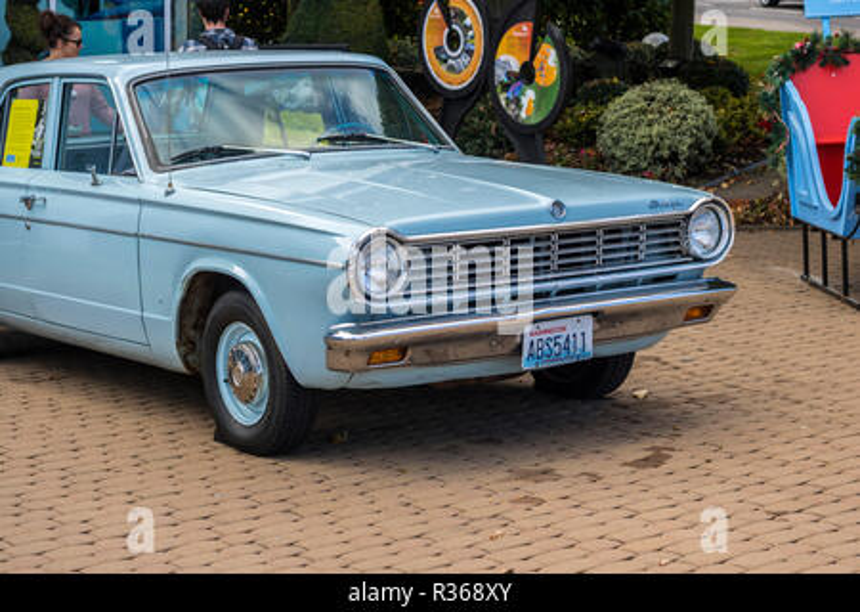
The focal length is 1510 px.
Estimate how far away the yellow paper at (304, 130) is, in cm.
752.3
